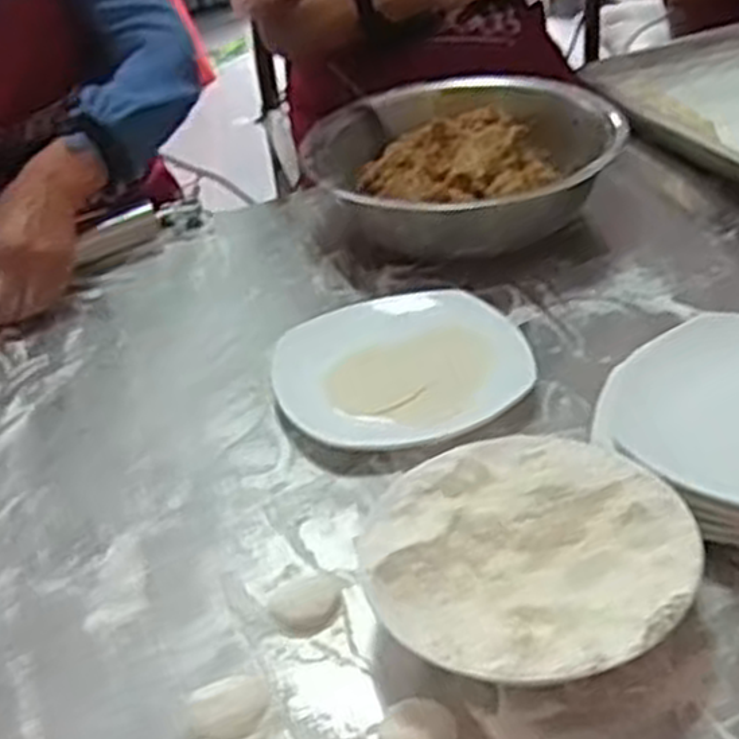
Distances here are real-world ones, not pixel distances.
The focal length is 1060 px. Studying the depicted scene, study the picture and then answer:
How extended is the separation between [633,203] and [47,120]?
58.3 cm

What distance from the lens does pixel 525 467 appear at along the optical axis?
24.22 inches

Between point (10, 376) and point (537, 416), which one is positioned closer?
point (537, 416)

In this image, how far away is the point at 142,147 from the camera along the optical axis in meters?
0.97

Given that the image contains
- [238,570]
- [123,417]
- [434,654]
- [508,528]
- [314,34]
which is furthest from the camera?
[314,34]

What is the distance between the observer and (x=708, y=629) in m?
0.56

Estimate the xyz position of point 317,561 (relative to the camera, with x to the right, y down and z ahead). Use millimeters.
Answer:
(-31, 115, 641)

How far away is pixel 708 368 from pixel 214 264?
469mm

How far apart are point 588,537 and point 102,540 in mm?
301

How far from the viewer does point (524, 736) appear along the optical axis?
520 millimetres

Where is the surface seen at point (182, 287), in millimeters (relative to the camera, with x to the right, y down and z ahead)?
(-162, -72, 935)

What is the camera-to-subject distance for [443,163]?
3.067ft

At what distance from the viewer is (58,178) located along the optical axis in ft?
3.00

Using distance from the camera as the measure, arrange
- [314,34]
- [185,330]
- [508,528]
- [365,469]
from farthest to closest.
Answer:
[314,34] > [185,330] > [365,469] > [508,528]

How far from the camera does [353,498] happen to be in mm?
682

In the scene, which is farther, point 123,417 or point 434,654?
point 123,417

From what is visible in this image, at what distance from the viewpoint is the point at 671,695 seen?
53.4cm

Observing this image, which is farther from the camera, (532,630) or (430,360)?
(430,360)

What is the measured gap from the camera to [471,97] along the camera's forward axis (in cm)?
99.9

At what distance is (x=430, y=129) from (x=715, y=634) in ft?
1.88

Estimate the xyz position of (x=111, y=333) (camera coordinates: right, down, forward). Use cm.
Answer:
(-21.1, -3.0, 88.6)

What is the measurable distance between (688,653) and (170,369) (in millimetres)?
451

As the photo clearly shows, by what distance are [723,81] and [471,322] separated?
0.57 metres
